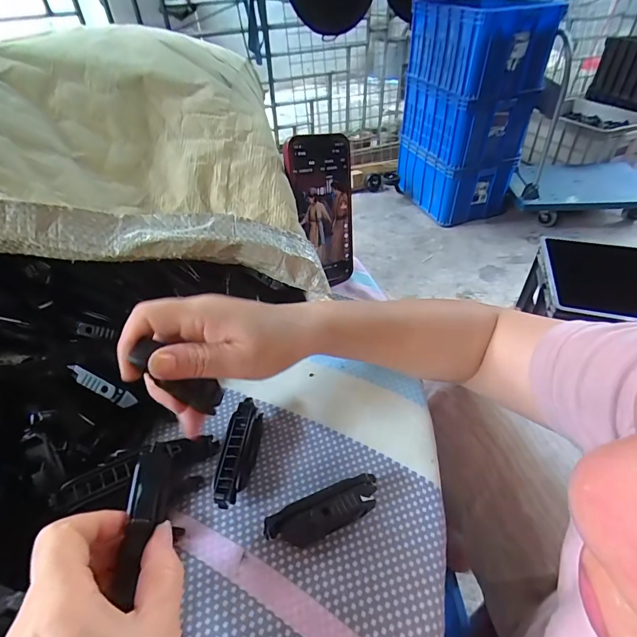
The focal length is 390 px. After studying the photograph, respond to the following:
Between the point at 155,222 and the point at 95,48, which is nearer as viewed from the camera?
the point at 155,222

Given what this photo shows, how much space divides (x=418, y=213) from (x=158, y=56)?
2092mm

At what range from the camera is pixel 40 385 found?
304 mm

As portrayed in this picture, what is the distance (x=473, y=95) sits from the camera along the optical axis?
1.84 meters

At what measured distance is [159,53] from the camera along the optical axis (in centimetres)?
43.1

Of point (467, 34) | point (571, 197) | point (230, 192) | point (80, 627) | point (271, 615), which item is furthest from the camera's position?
point (571, 197)

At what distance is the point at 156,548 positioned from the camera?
19.6 cm

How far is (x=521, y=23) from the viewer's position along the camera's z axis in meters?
1.72

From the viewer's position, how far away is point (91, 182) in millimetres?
353

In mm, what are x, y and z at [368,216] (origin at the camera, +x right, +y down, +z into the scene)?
(307, -627, 2384)

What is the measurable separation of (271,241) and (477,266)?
1766 mm

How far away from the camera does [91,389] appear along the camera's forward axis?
0.31 m

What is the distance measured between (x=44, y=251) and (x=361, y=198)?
2492 mm

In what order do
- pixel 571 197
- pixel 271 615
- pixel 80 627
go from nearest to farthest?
pixel 80 627
pixel 271 615
pixel 571 197

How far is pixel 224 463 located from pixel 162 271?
19.7cm

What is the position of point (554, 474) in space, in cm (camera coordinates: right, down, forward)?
(23.8, 15.7, 39.0)

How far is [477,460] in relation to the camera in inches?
15.93

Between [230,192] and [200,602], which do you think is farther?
[230,192]

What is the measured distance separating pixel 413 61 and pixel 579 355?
7.901ft

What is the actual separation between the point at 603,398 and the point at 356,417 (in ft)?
0.57

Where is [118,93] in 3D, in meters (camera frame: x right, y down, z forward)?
(-0.198, -0.223, 0.384)

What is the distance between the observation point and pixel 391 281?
1.84 metres

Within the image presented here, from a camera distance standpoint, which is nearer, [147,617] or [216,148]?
[147,617]
